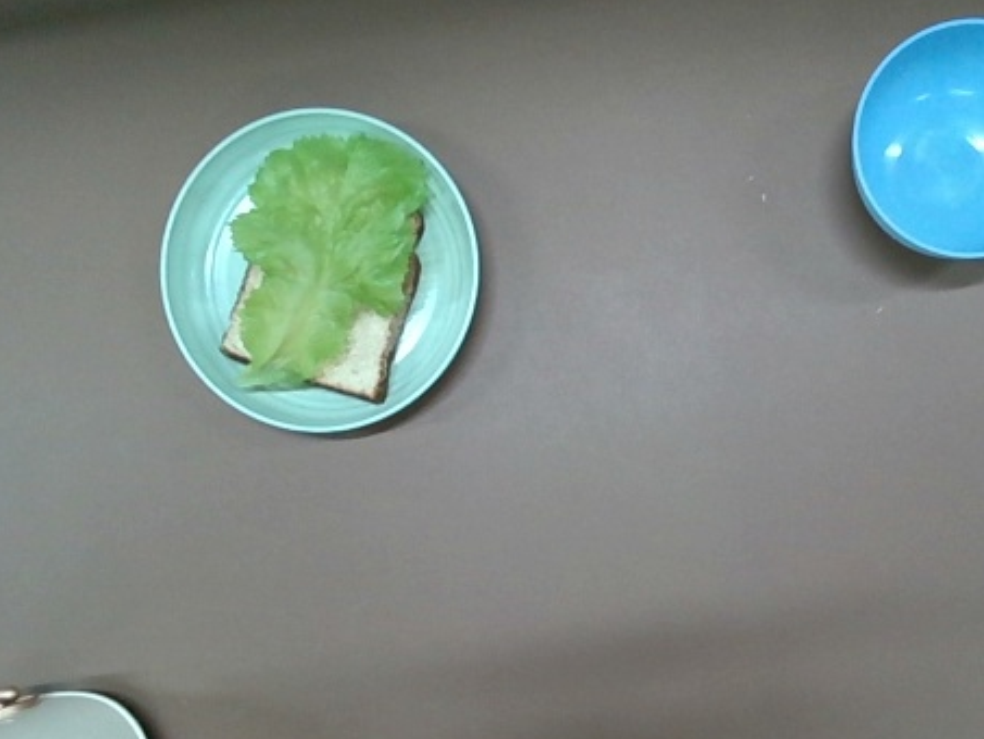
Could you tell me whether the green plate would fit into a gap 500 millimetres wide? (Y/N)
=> Y
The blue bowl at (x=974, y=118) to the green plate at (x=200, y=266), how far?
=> 490 millimetres
